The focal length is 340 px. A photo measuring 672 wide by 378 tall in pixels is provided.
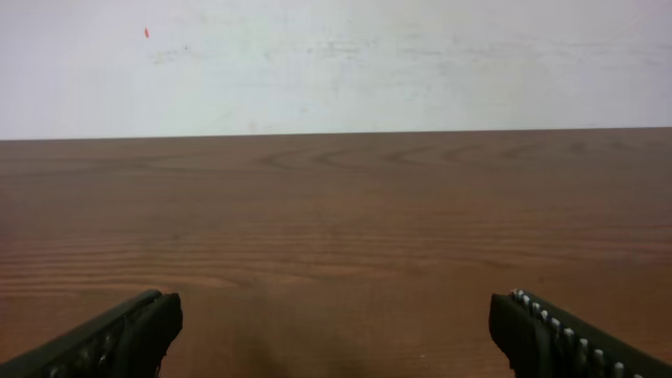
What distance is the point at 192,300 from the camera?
29.6 cm

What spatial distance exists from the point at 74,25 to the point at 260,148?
1.023ft

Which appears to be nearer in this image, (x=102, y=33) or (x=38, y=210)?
(x=38, y=210)

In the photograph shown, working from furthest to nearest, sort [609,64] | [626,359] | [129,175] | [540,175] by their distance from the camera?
[609,64]
[540,175]
[129,175]
[626,359]

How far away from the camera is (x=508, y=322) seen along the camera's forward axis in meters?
0.093

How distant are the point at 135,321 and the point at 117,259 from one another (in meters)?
0.309

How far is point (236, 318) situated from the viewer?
28.2cm

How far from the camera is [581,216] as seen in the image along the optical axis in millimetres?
419

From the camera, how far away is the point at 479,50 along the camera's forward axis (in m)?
0.567

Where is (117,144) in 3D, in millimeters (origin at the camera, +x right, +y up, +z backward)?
(-363, 74, -555)

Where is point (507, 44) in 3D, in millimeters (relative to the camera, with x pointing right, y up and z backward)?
(284, 243, -568)

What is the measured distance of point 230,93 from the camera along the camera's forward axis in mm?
558

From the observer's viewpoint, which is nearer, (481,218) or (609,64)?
(481,218)

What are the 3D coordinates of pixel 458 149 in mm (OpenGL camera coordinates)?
(201, 67, -570)

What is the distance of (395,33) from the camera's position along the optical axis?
539mm

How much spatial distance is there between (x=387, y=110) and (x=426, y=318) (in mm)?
401

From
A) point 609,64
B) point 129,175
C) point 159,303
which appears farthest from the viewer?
point 609,64

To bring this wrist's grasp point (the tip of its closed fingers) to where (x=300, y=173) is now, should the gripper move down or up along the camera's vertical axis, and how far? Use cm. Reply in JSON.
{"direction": "up", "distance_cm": 5.6}

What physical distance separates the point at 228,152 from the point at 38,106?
0.309m

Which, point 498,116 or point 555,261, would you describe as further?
point 498,116

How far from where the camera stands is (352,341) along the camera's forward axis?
26.8 centimetres

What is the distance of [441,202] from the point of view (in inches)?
17.19

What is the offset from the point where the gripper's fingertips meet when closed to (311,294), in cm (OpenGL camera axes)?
(-2.3, -6.1, -21.1)

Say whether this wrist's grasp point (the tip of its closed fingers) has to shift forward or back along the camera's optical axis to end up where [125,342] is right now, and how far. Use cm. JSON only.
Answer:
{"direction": "back", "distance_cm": 1.9}

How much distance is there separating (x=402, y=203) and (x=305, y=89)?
10.48 inches

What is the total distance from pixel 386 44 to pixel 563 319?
0.539 metres

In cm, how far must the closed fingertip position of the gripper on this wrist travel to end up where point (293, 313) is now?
20.9
